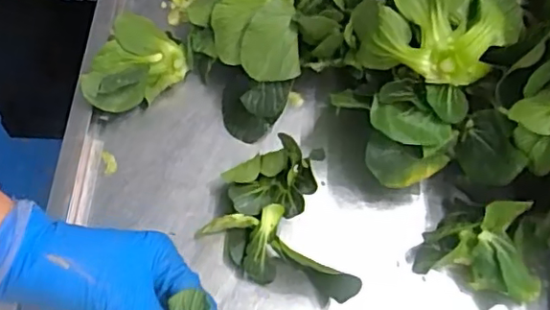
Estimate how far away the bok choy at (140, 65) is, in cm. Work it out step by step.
Endpoints: (158, 26), (102, 113)
True size ~ 9.0 cm
Size in the image = sqrt((158 - 102)**2 + (113 - 26)**2) = 103 px
Focal length ~ 590 px
Distance from the camera = focal length * true size / size in the image = 590 * 9.0 / 103 = 51.6 cm
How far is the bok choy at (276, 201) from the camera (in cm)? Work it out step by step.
Endpoints: (322, 152), (322, 300)
True size ~ 11.3 cm
Size in the image = 300 - 152 = 148 px
Distance from the camera = focal length * true size / size in the image = 590 * 11.3 / 148 = 45.0 cm
